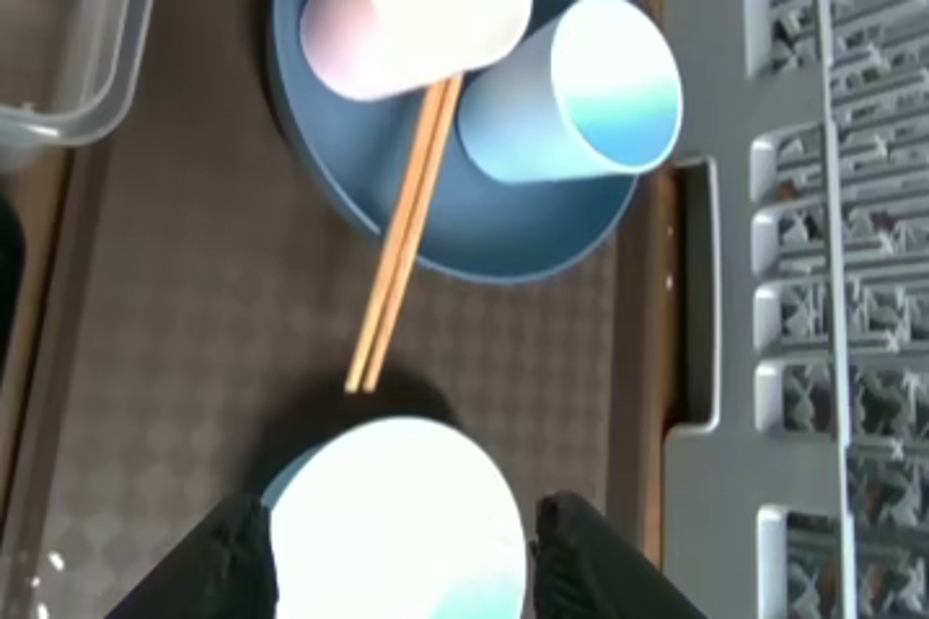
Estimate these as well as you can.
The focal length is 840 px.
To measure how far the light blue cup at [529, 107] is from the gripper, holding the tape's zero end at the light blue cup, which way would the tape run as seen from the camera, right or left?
left
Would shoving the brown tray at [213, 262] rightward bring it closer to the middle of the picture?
yes
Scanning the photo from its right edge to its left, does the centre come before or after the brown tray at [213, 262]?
before
